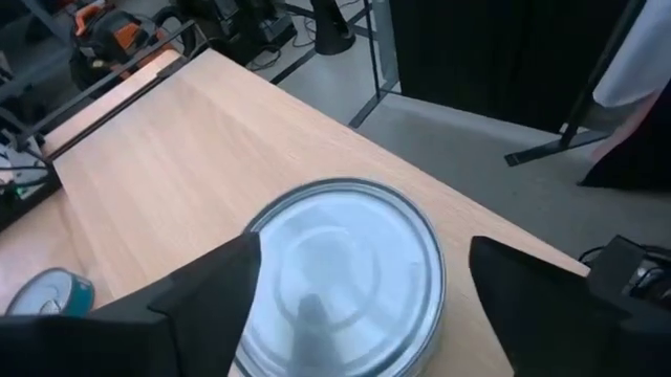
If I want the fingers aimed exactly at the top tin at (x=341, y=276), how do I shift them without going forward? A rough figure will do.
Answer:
left: 9 mm, down: 18 mm
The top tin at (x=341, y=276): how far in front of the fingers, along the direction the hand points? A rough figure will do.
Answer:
11 mm
